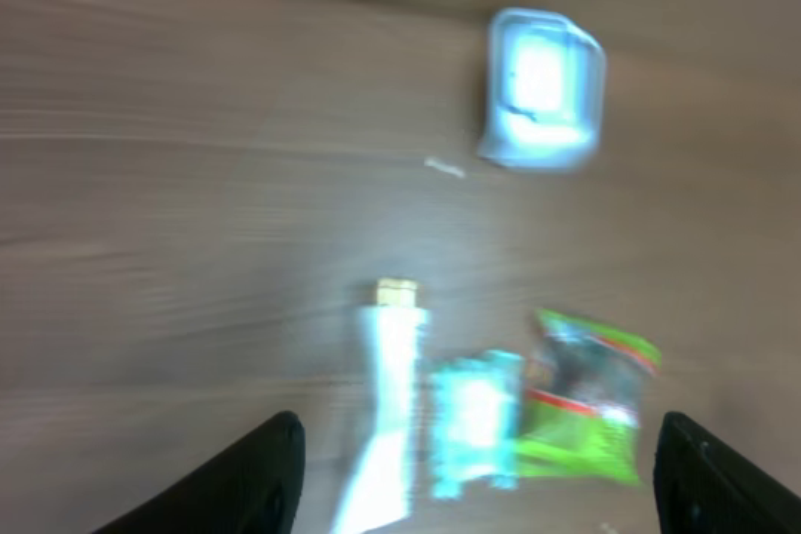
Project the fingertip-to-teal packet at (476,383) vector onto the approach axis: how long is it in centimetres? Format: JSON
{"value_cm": 28.2}
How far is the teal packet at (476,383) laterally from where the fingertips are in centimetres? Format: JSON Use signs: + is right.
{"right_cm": 0.3}
